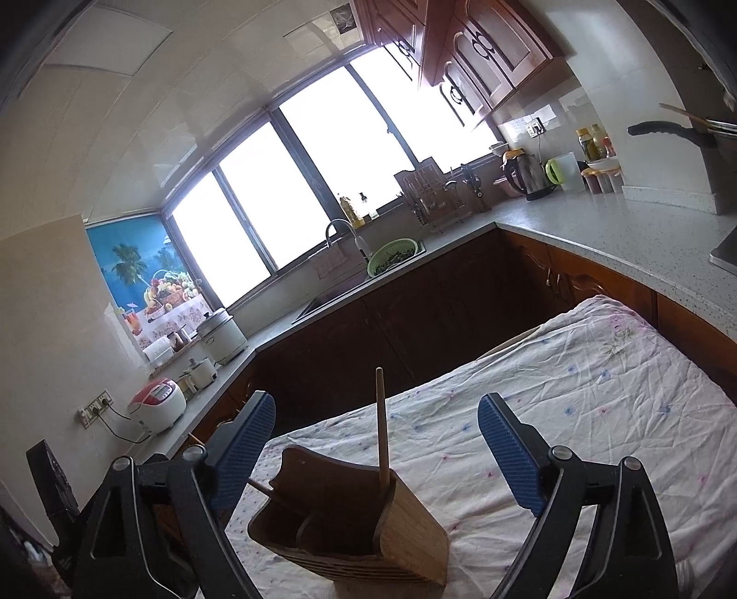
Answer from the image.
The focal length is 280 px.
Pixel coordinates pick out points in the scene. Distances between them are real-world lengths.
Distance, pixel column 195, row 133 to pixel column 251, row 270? ~123.7 centimetres
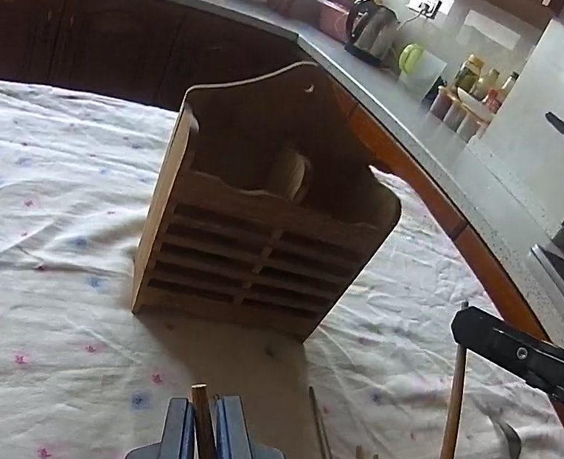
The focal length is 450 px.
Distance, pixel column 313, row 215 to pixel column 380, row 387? ~17.1 centimetres
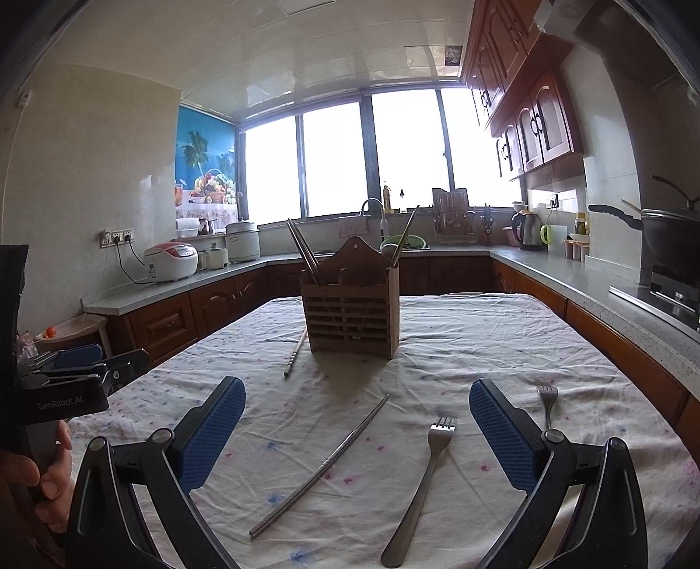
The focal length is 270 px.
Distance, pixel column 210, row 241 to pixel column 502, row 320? ~210.8 centimetres
